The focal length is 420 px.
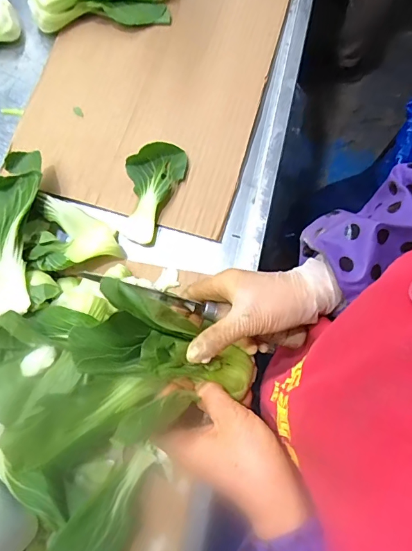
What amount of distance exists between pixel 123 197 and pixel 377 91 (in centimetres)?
114.8

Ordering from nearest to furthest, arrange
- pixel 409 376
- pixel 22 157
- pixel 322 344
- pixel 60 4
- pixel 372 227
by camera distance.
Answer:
pixel 409 376, pixel 322 344, pixel 372 227, pixel 22 157, pixel 60 4

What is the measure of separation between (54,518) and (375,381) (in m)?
0.310

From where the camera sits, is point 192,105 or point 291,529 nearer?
point 291,529

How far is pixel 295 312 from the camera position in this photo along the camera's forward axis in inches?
13.26

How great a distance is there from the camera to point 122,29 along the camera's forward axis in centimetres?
53.9

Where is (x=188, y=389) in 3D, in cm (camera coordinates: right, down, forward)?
(-1.5, 9.6, 35.7)

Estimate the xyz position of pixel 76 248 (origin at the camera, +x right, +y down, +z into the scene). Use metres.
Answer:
(-0.141, -0.030, 0.462)

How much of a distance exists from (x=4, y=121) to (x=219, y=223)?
0.304 m

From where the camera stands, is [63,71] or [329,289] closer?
[329,289]

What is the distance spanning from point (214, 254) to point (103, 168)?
0.170 metres

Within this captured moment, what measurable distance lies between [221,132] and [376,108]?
1.029 metres

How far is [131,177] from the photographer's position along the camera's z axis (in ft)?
1.646

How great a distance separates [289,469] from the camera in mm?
285

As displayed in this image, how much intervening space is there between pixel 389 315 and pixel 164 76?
1.433 ft

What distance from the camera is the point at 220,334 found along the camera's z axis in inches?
12.98

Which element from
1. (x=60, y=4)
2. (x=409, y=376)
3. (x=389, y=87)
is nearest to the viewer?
(x=409, y=376)

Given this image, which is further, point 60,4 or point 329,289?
point 60,4

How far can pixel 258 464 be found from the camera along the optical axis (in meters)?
0.288

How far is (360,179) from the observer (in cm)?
112.2

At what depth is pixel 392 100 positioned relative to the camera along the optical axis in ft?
4.295

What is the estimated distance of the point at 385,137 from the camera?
1.292 m

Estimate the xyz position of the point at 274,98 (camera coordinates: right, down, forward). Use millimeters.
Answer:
(85, -220, 517)
